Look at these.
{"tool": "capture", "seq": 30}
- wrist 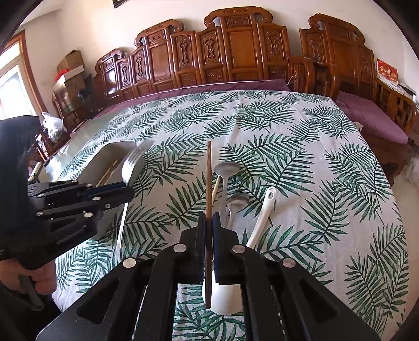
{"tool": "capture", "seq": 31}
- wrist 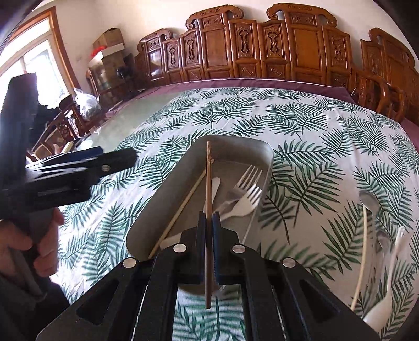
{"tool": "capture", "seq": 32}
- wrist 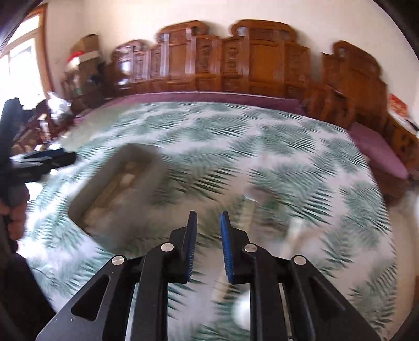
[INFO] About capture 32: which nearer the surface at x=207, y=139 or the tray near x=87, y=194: the tray near x=87, y=194
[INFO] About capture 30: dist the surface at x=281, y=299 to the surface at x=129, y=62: 71 in
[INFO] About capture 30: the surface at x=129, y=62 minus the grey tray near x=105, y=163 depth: 32 in
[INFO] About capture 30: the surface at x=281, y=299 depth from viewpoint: 2 in
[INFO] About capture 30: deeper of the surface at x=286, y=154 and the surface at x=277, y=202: the surface at x=286, y=154
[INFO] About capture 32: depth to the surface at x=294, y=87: 36 in
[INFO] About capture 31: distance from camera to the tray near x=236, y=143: 9 in
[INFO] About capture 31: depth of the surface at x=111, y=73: 51 in
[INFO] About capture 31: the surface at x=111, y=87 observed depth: 52 in
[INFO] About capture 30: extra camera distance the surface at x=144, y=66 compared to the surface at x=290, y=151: 35 in
